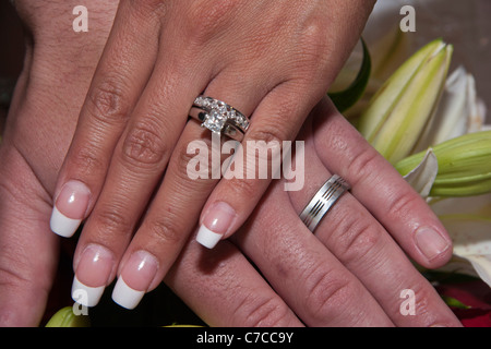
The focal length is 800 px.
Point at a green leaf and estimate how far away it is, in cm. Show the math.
Pixel: (355, 86)
Opposite edges: (339, 111), (369, 52)
Size in the image = sqrt((369 - 339)^2 + (111 - 52)^2) = 66 px
True size ≈ 2.6 cm
Distance = focal length * true size / size in the image = 800 * 2.6 / 66 = 31.5 cm
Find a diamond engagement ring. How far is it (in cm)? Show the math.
Pixel: (219, 117)
Opposite edges: (193, 104), (247, 130)
Size in the image = sqrt((247 - 193)^2 + (130 - 104)^2) = 60 px
True size ≈ 2.0 cm
Distance = focal length * true size / size in the image = 800 * 2.0 / 60 = 26.7 cm
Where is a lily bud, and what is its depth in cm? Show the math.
Pixel: (406, 101)
Opposite edges: (378, 149), (443, 43)
Size in the image = sqrt((443 - 378)^2 + (149 - 43)^2) = 124 px
True size ≈ 4.6 cm
Distance = focal length * true size / size in the image = 800 * 4.6 / 124 = 29.7 cm
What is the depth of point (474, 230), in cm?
29.1
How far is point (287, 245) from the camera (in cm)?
27.9
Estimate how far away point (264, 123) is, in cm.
27.0
